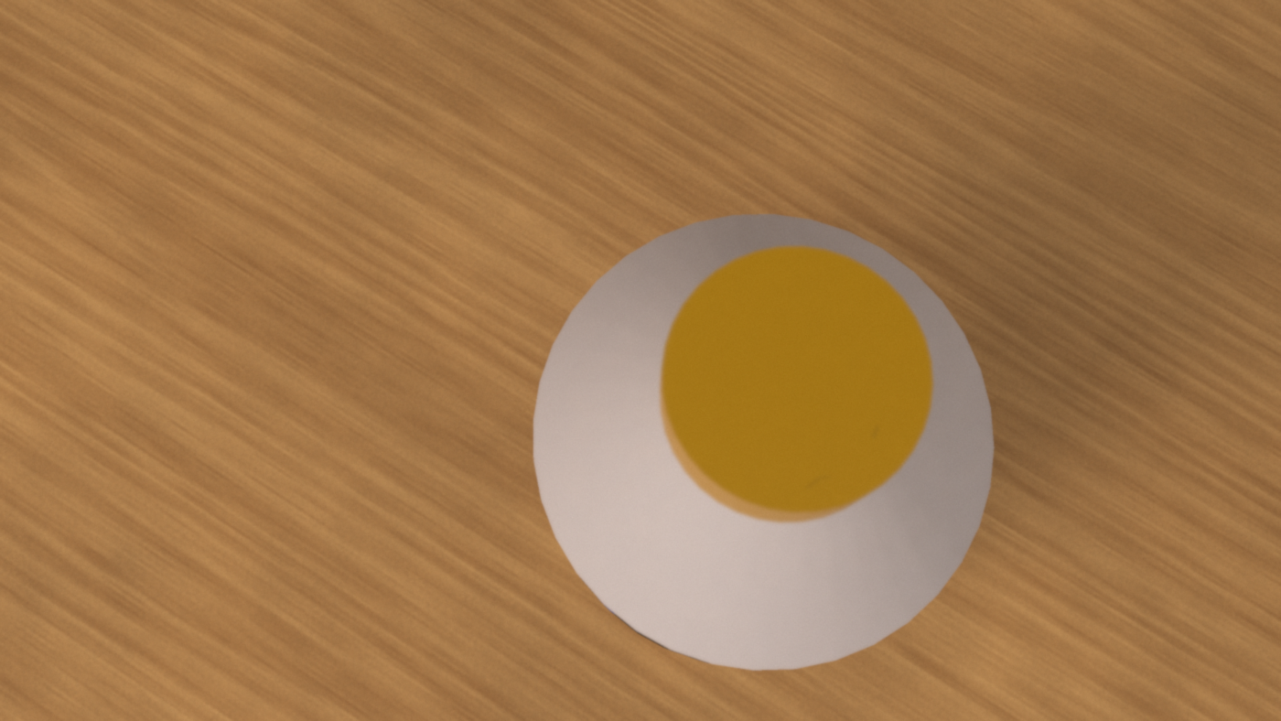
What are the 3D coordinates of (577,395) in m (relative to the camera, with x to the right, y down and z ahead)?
(-0.008, 0.005, 0.181)

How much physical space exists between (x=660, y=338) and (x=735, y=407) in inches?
1.01

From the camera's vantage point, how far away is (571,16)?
0.31 meters

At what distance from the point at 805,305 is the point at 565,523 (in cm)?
5.3

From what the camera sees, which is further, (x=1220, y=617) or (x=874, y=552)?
(x=1220, y=617)

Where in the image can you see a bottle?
(763, 442)

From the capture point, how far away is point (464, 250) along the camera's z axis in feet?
0.97

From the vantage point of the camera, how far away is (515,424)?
0.942 ft

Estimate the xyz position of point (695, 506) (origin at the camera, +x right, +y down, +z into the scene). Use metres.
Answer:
(0.007, 0.018, 0.164)

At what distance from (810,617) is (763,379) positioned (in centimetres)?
4.3

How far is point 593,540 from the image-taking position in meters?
0.18

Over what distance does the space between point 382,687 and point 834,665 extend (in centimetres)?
9.3

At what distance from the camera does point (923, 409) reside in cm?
14.7

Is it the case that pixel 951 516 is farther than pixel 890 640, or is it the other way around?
pixel 890 640

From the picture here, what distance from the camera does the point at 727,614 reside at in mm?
175

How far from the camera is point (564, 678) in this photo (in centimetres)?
27.6

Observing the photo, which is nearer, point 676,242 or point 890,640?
point 676,242

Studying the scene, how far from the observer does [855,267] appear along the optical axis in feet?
0.49
